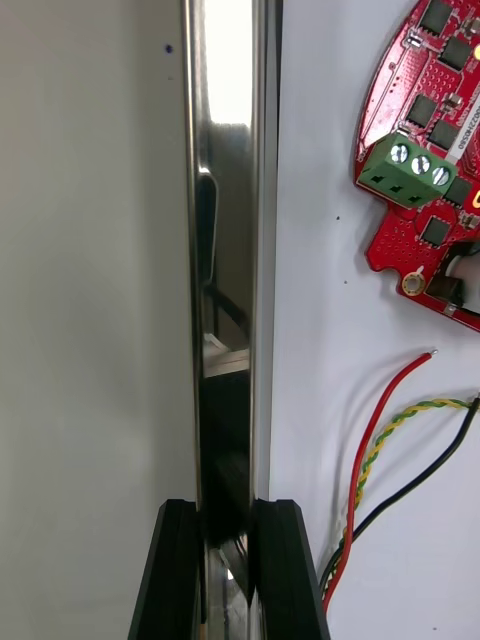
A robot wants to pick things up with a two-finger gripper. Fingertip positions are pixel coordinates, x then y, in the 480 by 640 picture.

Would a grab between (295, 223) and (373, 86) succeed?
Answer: No

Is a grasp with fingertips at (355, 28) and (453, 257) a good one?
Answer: No

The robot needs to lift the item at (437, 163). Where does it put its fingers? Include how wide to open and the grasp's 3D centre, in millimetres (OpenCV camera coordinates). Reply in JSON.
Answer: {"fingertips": [[364, 118], [431, 222]], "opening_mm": 34, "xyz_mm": [45, -39, 104]}

